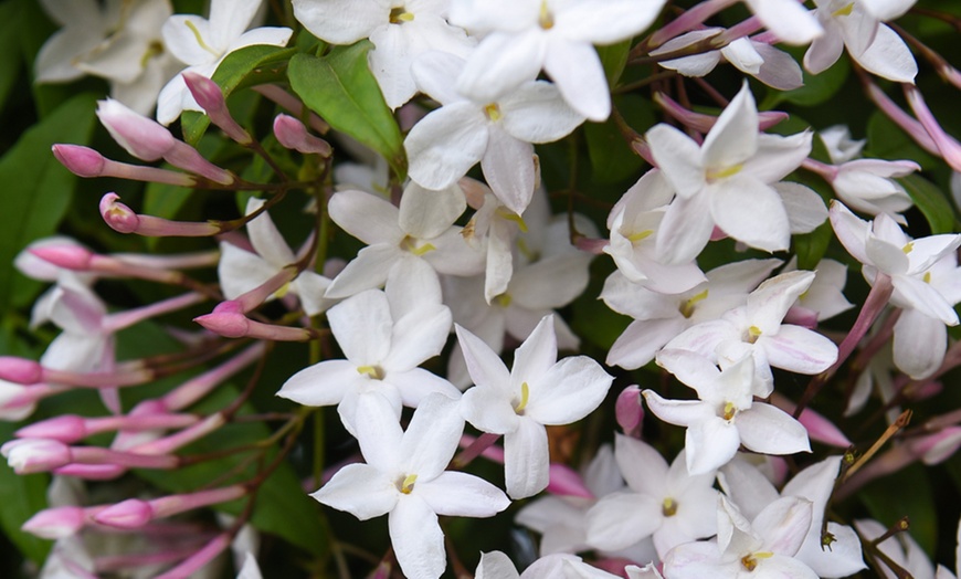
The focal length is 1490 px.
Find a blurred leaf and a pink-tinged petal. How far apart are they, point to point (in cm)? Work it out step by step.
Blurred leaf: pixel (349, 99), depth ≈ 15.4 cm
Pink-tinged petal: pixel (462, 495), depth ≈ 16.0 cm
Difference in the image plane ≈ 4.3 cm
Depth difference = 16.0 − 15.4 = 0.6 cm
Distance = √(difference in the image plane² + depth difference²) = √(4.3² + 0.6²) = 4.3 cm
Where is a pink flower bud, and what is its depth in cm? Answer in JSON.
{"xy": [135, 130], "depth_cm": 15.9}
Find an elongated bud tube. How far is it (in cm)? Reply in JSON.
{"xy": [164, 506], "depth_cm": 18.9}
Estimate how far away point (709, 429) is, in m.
0.16
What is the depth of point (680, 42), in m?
0.16
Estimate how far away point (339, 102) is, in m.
0.15
